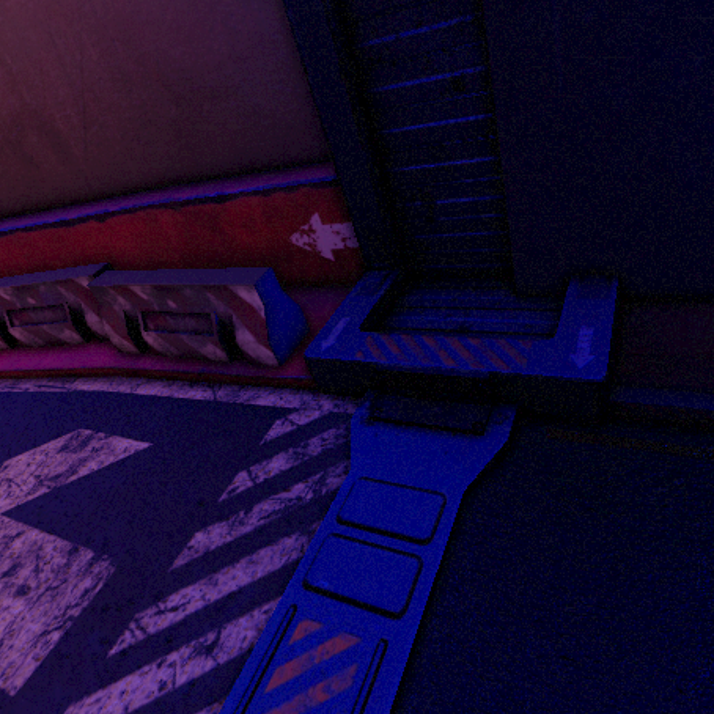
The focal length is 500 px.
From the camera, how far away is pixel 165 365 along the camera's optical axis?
18.8ft

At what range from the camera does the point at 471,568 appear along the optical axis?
3.04 metres

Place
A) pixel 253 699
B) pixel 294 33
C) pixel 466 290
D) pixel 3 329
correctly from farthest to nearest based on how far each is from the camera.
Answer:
pixel 3 329 > pixel 466 290 > pixel 294 33 > pixel 253 699

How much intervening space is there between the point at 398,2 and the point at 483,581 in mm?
4188

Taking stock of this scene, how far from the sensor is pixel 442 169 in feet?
14.9

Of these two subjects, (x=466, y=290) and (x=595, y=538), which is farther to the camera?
(x=466, y=290)

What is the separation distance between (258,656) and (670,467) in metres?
2.76

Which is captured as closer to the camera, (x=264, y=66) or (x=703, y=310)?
(x=703, y=310)

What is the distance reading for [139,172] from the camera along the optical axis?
6826 mm

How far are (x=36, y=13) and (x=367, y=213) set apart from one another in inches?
180

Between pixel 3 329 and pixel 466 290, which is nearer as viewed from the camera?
pixel 466 290

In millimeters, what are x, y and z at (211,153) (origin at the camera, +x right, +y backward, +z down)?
(-1774, -6214, -2510)

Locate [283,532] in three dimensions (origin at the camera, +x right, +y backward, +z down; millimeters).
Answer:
(-515, -3665, 1250)

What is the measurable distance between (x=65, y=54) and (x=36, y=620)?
6.03 metres

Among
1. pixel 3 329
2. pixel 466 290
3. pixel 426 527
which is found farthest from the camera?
pixel 3 329

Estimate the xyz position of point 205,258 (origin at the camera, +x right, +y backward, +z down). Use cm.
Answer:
(-197, -664, -129)

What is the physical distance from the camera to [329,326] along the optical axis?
4.79 m

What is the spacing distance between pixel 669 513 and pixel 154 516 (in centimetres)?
370

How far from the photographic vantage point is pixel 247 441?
4.54 m

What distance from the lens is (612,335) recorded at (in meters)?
3.60

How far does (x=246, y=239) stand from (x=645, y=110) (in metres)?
4.37

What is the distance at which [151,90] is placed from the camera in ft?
19.5

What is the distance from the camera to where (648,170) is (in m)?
3.51
